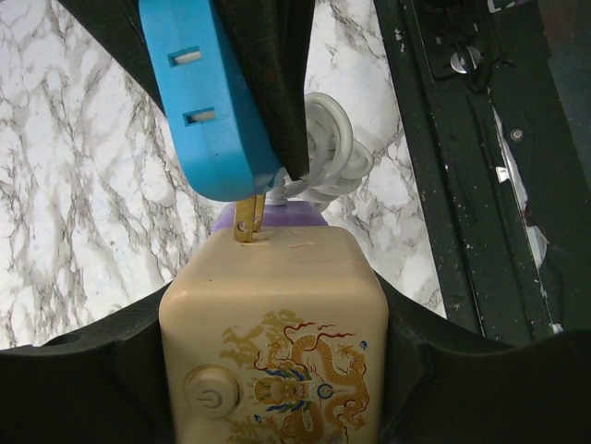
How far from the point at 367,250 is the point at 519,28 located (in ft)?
0.933

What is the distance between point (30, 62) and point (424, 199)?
2.140ft

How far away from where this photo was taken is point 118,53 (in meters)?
0.085

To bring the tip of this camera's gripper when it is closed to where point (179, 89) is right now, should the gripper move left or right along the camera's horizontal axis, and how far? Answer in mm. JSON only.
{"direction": "left", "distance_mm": 20}

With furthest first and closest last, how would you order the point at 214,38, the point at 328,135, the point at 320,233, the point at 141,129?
the point at 141,129 → the point at 328,135 → the point at 320,233 → the point at 214,38

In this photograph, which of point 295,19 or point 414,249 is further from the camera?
point 414,249

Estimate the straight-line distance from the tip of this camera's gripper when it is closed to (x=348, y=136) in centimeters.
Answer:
6.4

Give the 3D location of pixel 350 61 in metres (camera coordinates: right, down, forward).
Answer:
(0.062, -0.197, 0.432)

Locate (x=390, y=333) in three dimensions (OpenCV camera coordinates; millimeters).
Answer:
(22, 26, 88)

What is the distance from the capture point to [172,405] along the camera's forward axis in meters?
0.035

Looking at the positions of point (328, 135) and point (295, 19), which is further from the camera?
point (328, 135)

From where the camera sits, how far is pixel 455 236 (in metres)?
0.387

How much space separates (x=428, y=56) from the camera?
405 mm

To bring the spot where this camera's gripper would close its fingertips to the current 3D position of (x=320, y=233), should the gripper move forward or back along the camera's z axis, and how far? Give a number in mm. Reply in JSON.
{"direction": "back", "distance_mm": 24}

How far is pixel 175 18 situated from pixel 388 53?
409mm

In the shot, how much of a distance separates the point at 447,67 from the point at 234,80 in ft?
1.264

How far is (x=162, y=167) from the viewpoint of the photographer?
496 mm

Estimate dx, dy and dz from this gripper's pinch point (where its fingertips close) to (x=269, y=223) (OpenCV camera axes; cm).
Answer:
(-0.6, -2.0, 0.5)

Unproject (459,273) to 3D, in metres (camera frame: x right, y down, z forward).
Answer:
(0.172, 0.050, 0.386)

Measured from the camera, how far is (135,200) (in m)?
0.506

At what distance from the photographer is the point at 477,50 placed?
15.12 inches

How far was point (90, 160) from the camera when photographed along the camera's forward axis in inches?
21.06

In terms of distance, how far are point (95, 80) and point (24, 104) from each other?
0.147 m

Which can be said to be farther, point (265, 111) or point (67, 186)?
point (67, 186)

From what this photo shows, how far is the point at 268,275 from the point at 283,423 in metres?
0.036

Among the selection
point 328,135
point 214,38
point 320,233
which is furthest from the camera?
point 328,135

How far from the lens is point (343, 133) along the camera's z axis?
0.502 ft
